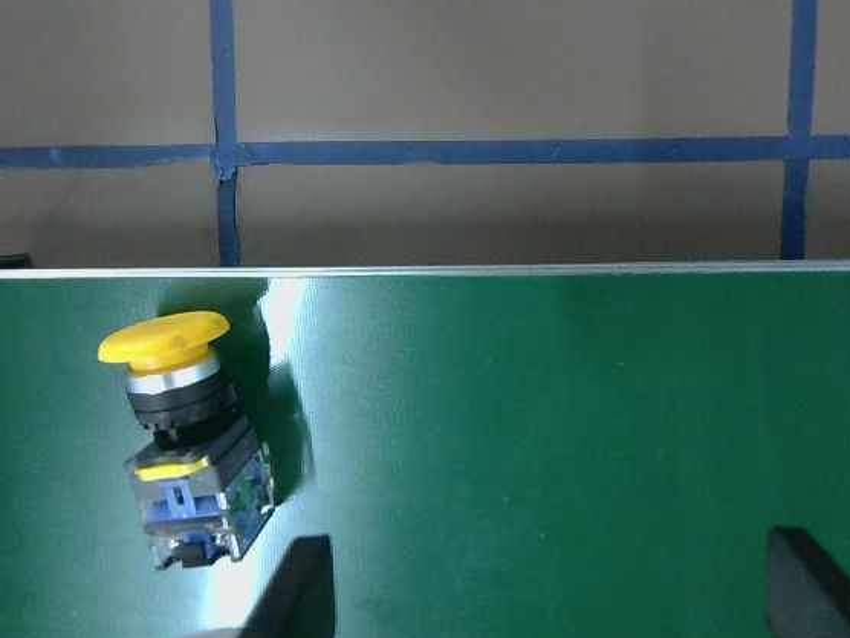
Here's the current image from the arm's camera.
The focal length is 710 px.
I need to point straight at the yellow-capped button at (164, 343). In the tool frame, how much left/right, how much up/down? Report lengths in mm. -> You'd move 115 mm left and 34 mm up.
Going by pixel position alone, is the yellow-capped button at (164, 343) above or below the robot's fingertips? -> In the photo, the yellow-capped button at (164, 343) is above the robot's fingertips.
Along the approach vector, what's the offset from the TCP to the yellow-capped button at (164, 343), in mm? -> About 66 mm.
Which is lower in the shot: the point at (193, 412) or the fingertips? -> In the shot, the fingertips appear lower than the point at (193, 412).
